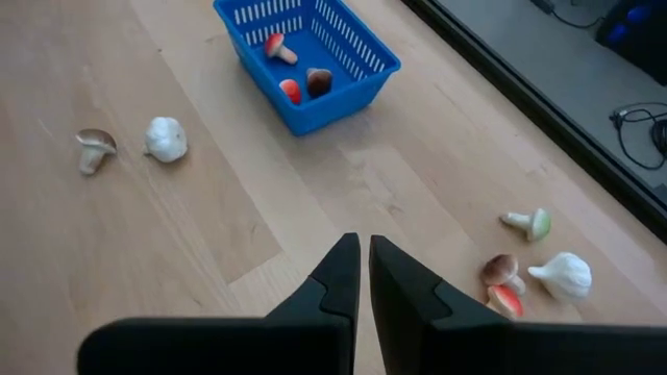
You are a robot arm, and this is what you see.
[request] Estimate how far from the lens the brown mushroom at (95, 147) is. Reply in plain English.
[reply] It's 27.0 cm away.
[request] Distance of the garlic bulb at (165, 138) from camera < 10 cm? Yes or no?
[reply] no
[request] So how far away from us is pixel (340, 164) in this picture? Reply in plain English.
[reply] Estimated at 30.9 cm.
